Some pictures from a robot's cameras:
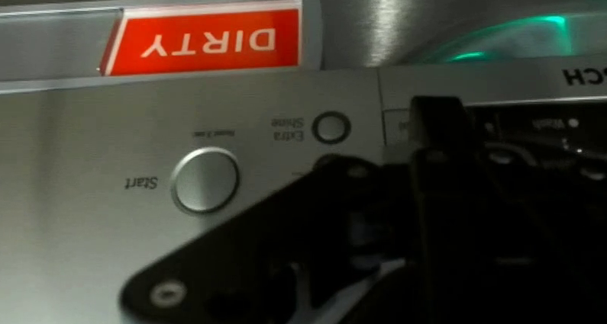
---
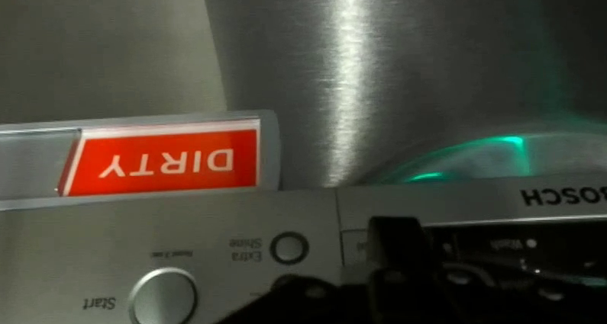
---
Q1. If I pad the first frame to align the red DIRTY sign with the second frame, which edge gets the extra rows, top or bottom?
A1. Top.

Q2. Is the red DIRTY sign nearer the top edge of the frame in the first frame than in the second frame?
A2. Yes.

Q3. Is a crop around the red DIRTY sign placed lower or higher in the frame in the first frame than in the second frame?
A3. Higher.

